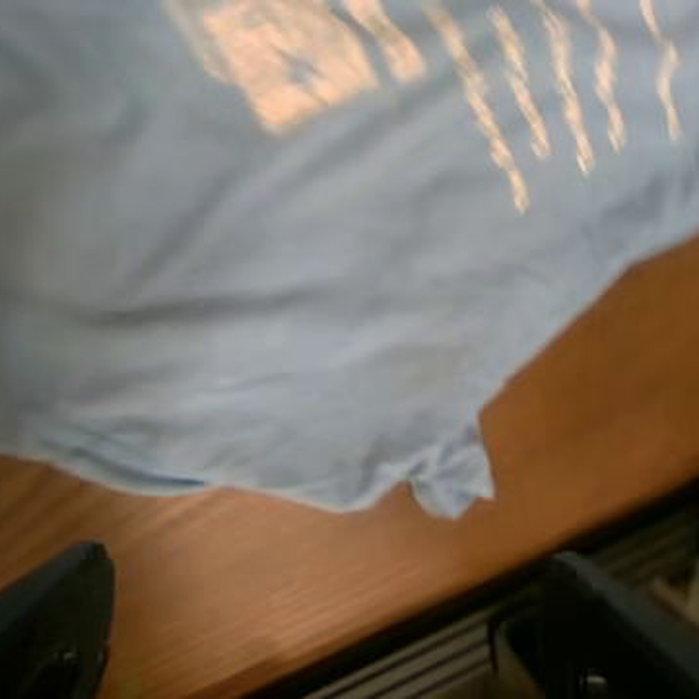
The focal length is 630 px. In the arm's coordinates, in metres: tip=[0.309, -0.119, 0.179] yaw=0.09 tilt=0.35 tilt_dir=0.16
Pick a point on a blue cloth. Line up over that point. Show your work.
Blue cloth: pixel (257, 214)
Where the gripper would land: (171, 248)
Offset right in the image ≈ 0.036 m
Offset up in the image ≈ 0.012 m
Image right, in the arm's axes = (cos(yaw), sin(yaw)) = (cos(0.09), sin(0.09)) = (0.996, 0.090)
Image up, in the arm's axes = (-sin(yaw), cos(yaw)) = (-0.090, 0.996)
Move = offset right × image right + offset up × image up = 0.036 × (0.996, 0.090) + 0.012 × (-0.090, 0.996) = (0.035, 0.015) m
Goal = tip + move = (0.309, -0.119) + (0.035, 0.015) = (0.344, -0.104) m
Length of the move = √(0.035² + 0.015²) = 0.038 m
Lined up to begin with (within 0.02 m)? 0.038 ≥ 0.02, so no
